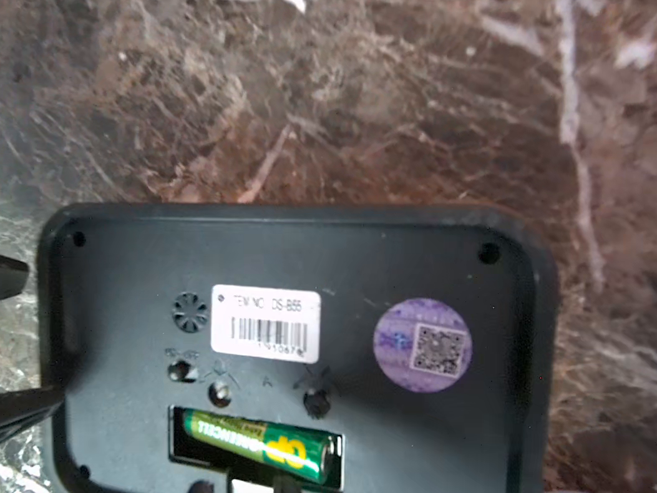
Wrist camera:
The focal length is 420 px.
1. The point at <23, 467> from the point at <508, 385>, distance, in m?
0.209
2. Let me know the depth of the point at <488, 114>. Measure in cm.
14.6
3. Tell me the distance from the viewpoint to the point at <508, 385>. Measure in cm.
10.9
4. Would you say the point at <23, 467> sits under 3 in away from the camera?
No
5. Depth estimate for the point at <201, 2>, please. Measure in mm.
152
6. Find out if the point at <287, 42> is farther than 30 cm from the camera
No
